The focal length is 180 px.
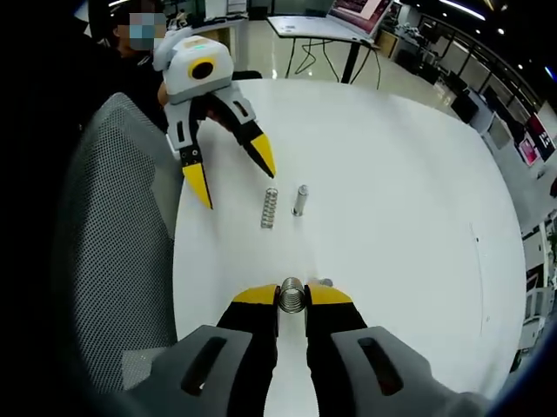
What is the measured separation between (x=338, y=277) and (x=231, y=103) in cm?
24.1

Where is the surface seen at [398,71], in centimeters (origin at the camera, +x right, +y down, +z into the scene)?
(220.4, -264.4, 235.7)

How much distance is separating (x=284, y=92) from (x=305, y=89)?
0.060 meters

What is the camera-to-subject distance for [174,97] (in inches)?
5.46

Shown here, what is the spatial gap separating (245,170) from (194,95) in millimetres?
137

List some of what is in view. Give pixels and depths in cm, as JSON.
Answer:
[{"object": "spring", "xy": [293, 296], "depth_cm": 10.8}]

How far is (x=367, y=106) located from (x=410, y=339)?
491 millimetres

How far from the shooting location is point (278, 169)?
272 mm

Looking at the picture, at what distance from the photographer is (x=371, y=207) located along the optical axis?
0.254 m

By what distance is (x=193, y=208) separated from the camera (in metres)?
0.238

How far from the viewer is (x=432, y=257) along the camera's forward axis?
0.222 m

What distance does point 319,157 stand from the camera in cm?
28.8

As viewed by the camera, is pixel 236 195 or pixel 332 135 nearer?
pixel 236 195

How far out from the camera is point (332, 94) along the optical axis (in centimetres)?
38.7

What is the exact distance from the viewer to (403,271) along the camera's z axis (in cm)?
21.2

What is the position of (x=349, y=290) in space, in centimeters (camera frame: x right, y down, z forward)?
(7.9, 10.4, 20.1)

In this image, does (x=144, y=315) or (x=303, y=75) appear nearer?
(x=144, y=315)

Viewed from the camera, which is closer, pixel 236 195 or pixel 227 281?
pixel 227 281
